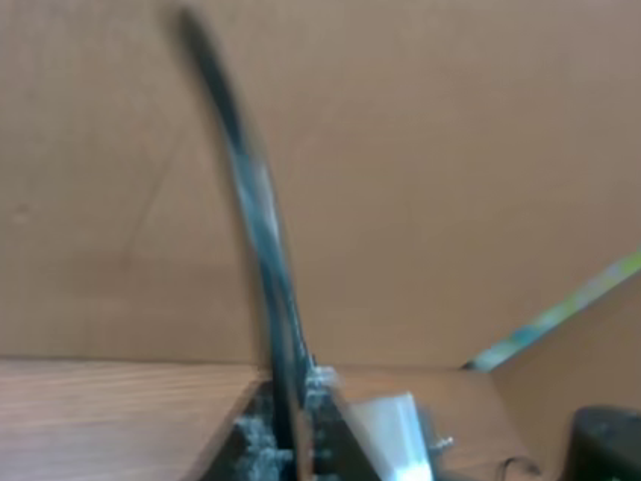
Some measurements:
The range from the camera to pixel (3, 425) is 49.7 centimeters.
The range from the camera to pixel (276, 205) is 48.3 centimeters.
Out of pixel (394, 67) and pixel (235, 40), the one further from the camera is pixel (394, 67).
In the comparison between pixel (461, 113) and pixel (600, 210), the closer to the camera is pixel (461, 113).
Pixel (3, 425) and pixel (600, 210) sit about 74.4 centimeters from each other.
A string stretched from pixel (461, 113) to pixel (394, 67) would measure 9.1 centimeters.
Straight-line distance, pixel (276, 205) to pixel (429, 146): 15.8 centimeters.
